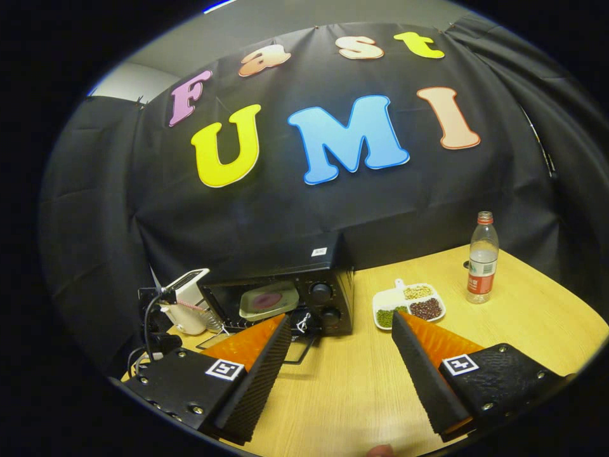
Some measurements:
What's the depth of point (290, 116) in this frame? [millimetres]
Approximately 574 millimetres
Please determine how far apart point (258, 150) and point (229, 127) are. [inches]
Approximately 7.1 inches
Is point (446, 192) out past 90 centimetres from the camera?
Nope
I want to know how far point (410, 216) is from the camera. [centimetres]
Approximately 56.1 centimetres
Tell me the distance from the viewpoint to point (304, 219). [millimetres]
Approximately 643 millimetres
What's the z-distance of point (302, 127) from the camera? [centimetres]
Approximately 57.2 centimetres
